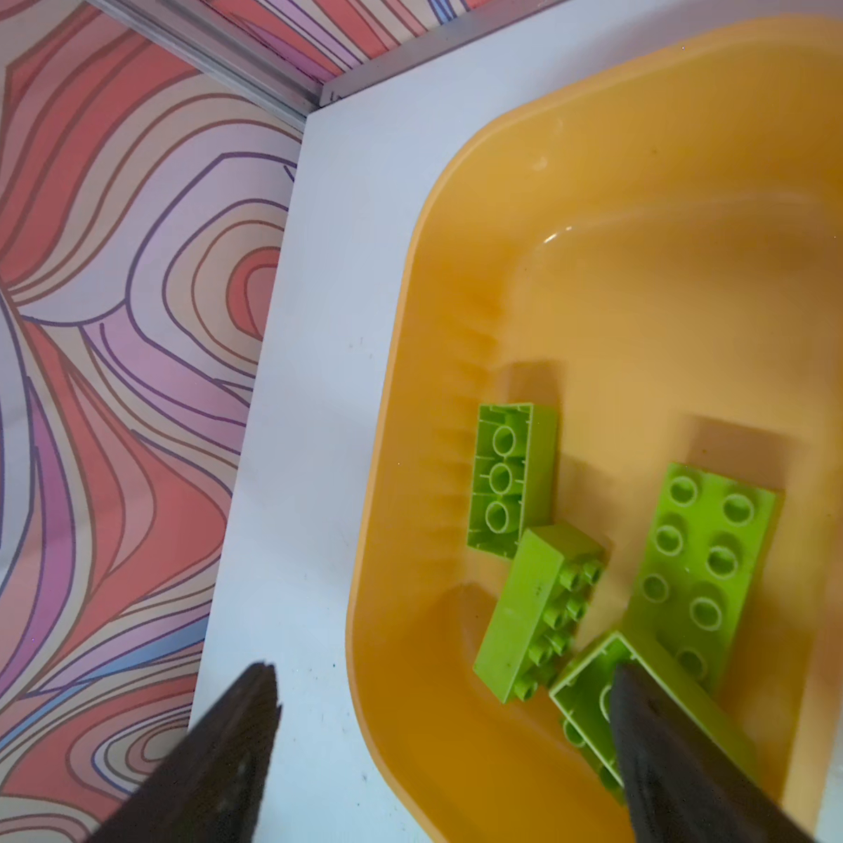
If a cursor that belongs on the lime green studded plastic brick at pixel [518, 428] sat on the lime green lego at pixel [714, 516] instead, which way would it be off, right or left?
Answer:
right
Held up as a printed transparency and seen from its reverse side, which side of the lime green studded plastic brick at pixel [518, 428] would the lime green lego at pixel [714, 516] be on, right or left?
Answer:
left
